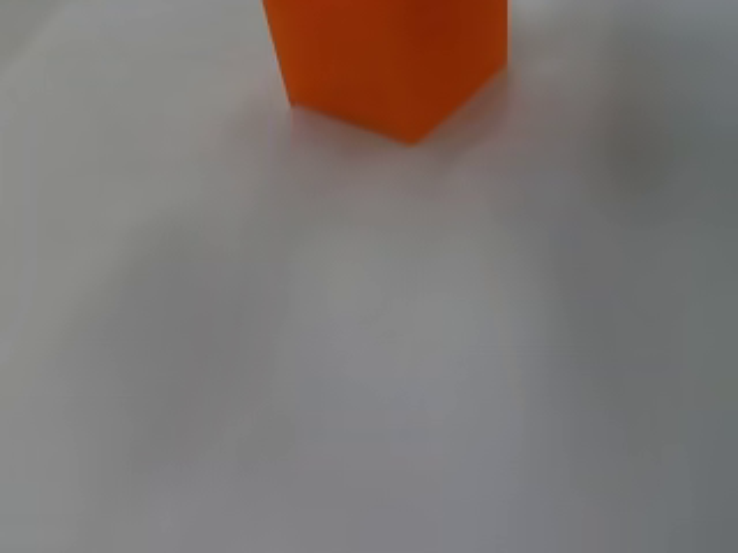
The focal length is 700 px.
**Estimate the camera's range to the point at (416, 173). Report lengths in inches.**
It's roughly 6.1 in from the lens.

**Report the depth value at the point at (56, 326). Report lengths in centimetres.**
About 13.8 cm from the camera.

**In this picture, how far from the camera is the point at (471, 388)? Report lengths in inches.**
It's about 4.6 in away.

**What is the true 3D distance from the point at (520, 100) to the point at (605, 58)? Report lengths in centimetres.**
Looks like 2.6 cm.

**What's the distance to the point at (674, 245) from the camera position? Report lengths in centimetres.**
The camera is 13.0 cm from the point at (674, 245).

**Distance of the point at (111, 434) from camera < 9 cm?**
Nope

